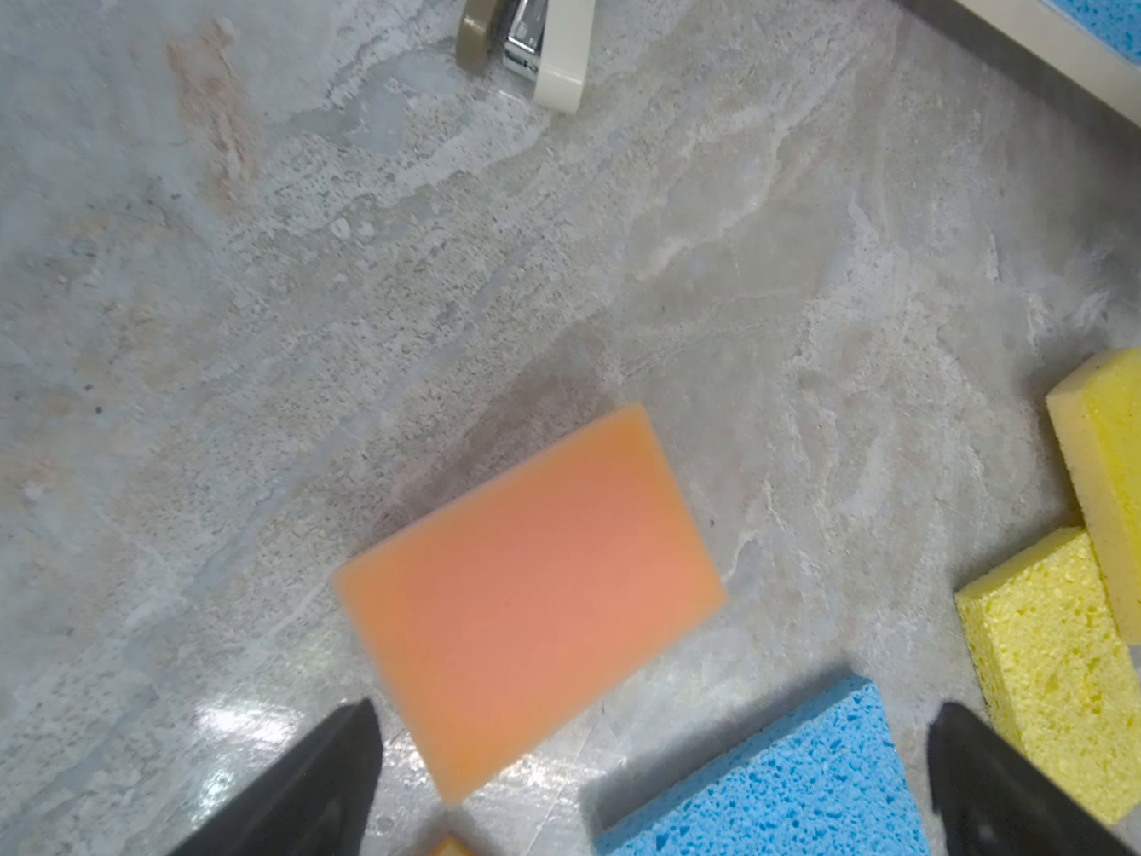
(1) Sweeping a sheet leftward across the whole view, which ends up covered last: the orange sponge @ x=514, y=604 or the green-backed yellow sponge @ x=1042, y=636?
Solution: The orange sponge
(2) If the camera focused exactly on the green-backed yellow sponge @ x=1042, y=636, would the orange sponge @ x=514, y=604 be blurred because it lies behind the focus or in front of the focus?
Solution: In front of the focus
(3) To slide the green-backed yellow sponge @ x=1042, y=636 toward the orange sponge @ x=514, y=604, which way should I push it, right or left, from the camera's view?
Solution: Left
